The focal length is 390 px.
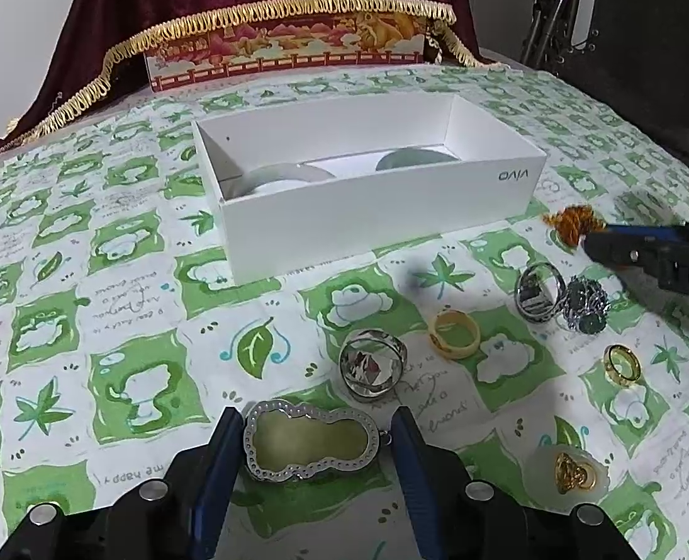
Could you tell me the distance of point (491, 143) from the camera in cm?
23.8

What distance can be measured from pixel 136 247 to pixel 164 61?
1.268ft

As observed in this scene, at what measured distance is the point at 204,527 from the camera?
63 millimetres

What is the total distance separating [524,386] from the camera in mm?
140

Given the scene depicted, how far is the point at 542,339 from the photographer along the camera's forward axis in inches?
6.24

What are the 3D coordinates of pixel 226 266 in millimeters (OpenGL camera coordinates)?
(-56, 7, -179)

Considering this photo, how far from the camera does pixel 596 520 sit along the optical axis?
0.191ft

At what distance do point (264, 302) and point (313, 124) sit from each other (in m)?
0.129

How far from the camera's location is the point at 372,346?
0.146m

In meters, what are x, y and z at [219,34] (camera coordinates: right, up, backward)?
(-0.155, 0.328, -0.417)

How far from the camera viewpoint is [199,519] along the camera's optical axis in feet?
0.209

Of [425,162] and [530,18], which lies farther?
[530,18]

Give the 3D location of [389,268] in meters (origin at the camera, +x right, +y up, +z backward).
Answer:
(0.021, 0.006, -0.185)

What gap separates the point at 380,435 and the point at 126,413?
0.304 feet

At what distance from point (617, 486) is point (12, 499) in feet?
0.761

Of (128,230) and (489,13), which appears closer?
(128,230)

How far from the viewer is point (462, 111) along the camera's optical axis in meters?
0.253

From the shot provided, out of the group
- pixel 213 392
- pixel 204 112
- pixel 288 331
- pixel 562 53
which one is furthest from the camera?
pixel 562 53

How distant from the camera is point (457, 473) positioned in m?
0.083

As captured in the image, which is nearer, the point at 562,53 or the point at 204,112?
the point at 204,112

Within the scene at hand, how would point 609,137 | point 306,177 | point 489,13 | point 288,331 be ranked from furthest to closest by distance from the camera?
point 489,13 > point 609,137 > point 306,177 > point 288,331

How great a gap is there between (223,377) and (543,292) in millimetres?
157

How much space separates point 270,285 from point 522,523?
0.139 metres
